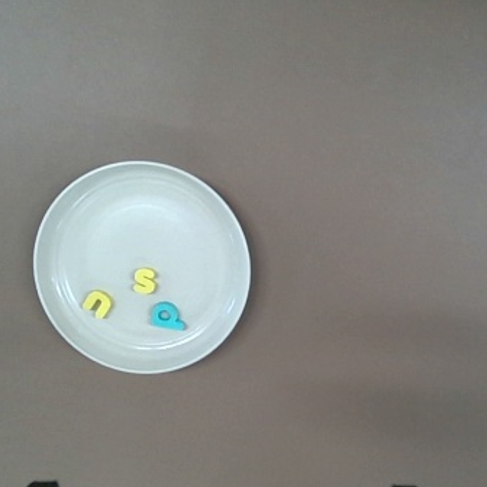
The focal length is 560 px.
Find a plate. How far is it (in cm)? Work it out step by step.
Location: (142, 261)
Opposite edges: (34, 267), (250, 267)
Apparent span = 250 - 34 = 216 px
True span ≈ 19.8 cm
Distance = focal length × true span / apparent span = 560 × 19.8 / 216 = 51.3 cm
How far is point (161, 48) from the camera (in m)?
0.496
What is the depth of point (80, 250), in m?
0.528
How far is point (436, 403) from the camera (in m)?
0.573
